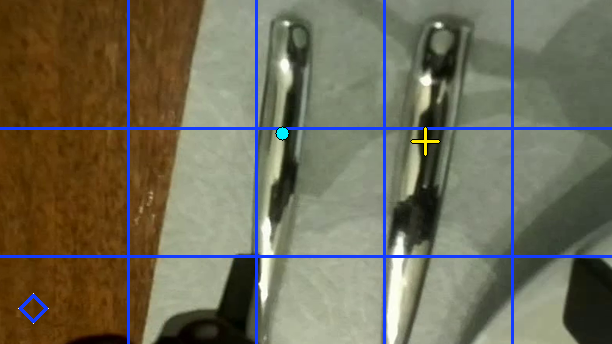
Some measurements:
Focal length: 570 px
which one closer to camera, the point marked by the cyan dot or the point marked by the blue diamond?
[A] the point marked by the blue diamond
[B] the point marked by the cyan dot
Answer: [B] the point marked by the cyan dot
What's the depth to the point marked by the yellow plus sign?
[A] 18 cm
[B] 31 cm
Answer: [A] 18 cm
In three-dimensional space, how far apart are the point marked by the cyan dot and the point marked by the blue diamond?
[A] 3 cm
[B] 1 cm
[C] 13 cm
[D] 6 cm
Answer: [C] 13 cm
